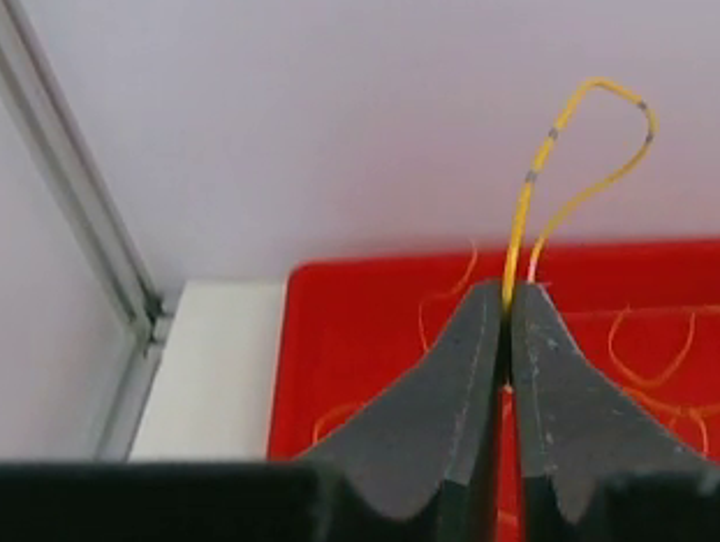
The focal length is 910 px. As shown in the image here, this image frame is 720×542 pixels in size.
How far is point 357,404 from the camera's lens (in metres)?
0.775

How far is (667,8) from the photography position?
23.03 inches

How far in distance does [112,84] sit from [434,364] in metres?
0.652

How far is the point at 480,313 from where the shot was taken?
0.413 ft

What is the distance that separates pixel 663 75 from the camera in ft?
2.067

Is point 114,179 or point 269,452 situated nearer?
point 269,452

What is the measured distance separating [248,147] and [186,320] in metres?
0.201

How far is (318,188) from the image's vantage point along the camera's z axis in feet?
2.538

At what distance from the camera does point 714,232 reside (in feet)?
2.475

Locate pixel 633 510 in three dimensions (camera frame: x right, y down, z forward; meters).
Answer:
(0.010, 0.009, 0.033)

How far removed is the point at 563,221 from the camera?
30.13 inches

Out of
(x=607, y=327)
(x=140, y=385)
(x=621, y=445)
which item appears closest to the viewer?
(x=621, y=445)

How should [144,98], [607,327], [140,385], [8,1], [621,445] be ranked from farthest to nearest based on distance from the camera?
[140,385] > [607,327] > [144,98] > [8,1] > [621,445]

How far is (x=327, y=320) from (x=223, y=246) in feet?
0.403

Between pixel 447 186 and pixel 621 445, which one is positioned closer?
pixel 621 445

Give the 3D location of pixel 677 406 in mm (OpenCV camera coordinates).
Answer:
(259, 112, 724)

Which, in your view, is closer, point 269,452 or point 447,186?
point 269,452

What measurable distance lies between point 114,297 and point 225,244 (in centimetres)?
12.2

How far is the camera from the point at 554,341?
0.112 m

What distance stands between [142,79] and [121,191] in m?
0.132

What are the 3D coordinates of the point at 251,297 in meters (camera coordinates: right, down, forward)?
(-0.097, 0.023, 0.875)

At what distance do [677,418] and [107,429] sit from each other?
0.484m

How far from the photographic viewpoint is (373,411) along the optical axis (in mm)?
94
